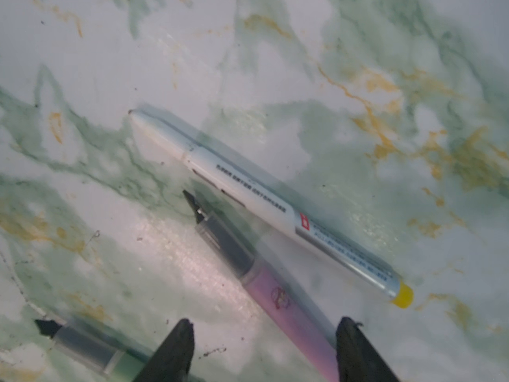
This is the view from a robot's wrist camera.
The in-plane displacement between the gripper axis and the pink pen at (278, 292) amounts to 0.8 cm right and 0.1 cm up.
